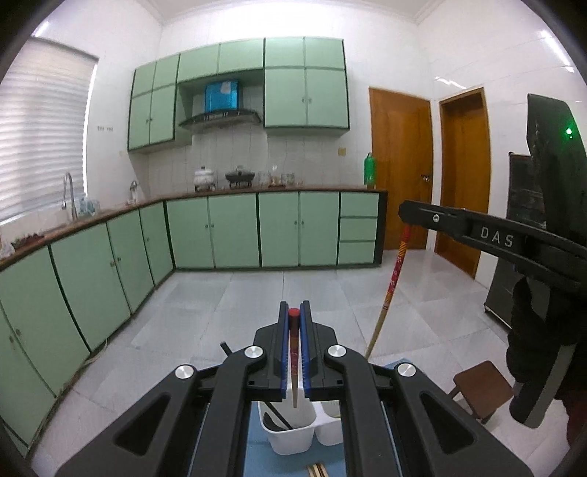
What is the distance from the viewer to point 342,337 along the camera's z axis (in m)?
1.237

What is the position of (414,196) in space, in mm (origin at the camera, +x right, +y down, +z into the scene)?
(1490, -654, 2438)

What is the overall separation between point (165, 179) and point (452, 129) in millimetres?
3592

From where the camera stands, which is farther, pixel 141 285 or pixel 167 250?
pixel 167 250

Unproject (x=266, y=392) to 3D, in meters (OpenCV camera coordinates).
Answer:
(-0.009, 0.046, 0.062)

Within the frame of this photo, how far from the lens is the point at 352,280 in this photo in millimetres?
1918

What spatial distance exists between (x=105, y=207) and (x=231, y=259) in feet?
4.549

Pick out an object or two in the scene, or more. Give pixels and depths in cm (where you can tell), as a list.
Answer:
- white two-cup utensil holder (293, 437): 21.3 cm
- blue mat (256, 455)
- red-topped wooden chopstick (293, 363)
- brown stool (482, 389)

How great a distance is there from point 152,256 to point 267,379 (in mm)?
2016

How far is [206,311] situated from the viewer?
1.485 m

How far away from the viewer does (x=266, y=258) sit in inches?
82.39

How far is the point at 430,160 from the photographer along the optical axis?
89.90 inches

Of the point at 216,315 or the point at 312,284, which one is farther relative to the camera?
the point at 312,284

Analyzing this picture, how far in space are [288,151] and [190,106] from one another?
4.193 ft

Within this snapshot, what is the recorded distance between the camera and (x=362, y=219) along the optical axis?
1.972 m

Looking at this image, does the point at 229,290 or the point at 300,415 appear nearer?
the point at 300,415

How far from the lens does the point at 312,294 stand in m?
1.725

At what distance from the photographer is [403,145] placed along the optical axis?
222.9cm
